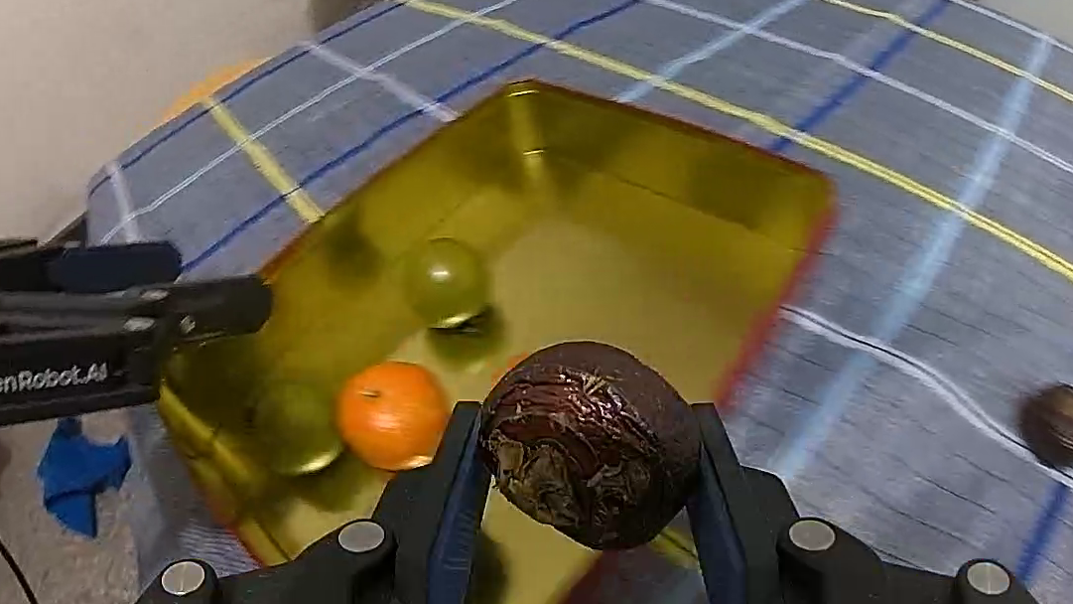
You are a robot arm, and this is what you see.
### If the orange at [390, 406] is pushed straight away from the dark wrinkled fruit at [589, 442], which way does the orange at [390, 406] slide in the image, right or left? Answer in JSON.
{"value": "left"}

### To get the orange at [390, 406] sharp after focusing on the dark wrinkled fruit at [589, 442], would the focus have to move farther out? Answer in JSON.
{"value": "yes"}

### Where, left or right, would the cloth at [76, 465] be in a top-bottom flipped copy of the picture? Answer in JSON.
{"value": "left"}

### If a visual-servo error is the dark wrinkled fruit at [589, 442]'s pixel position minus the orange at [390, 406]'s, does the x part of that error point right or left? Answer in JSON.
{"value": "right"}

